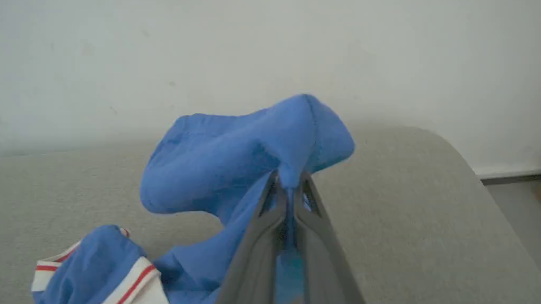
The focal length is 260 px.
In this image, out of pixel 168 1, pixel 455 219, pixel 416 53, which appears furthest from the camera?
pixel 416 53

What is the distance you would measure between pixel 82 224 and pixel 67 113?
0.280 metres

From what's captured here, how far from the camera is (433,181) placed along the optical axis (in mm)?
331

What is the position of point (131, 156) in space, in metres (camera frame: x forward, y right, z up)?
(0.394, -0.202, -0.006)

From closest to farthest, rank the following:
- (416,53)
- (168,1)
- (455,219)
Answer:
(455,219), (168,1), (416,53)

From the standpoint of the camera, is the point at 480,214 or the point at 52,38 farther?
the point at 52,38

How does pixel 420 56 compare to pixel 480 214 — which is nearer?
pixel 480 214

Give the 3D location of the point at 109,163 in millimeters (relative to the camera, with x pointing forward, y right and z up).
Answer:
(388, -229, -17)

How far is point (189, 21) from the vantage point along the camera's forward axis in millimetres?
365

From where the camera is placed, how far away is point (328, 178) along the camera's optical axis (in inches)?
13.26

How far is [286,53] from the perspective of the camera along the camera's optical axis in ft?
1.330

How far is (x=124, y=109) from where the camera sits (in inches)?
19.24

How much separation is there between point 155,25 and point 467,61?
502mm

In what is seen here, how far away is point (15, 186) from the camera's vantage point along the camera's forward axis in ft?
1.210

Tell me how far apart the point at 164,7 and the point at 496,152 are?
792 millimetres

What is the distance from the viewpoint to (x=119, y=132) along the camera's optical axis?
531 millimetres

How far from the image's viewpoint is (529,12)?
0.347 meters

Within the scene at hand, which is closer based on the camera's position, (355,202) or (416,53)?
(355,202)

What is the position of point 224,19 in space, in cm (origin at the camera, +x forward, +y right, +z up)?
(36.3, -6.4, 18.4)

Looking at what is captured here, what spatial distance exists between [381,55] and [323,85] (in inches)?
4.18

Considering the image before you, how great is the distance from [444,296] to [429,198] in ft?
0.374

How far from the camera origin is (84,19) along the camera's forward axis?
0.360 m

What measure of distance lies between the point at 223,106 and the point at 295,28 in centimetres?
19.2
